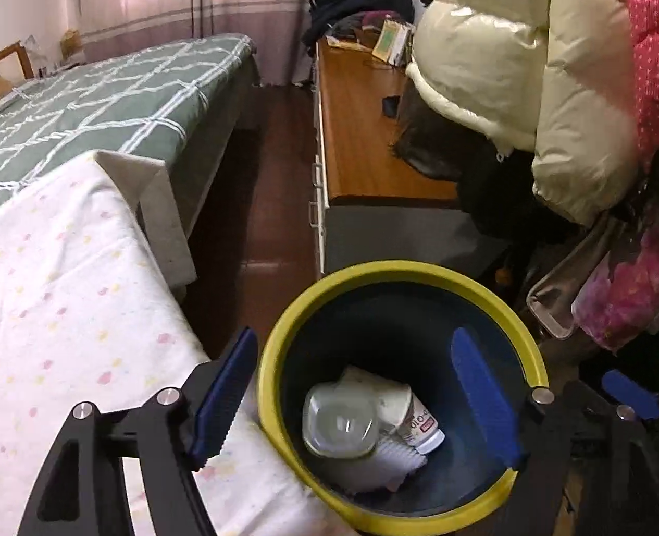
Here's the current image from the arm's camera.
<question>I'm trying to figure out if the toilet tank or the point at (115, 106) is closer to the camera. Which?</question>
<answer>I'd need a view that shows the toilet tank, and this one doesn't.</answer>
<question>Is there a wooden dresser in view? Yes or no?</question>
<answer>yes</answer>
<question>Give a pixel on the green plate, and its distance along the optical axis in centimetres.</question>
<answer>I'd need a view that shows the green plate, and this one doesn't.</answer>
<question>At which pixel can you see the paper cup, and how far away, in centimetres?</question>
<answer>(396, 398), 35 cm</answer>
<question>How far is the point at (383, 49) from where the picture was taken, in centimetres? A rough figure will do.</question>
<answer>126 cm</answer>
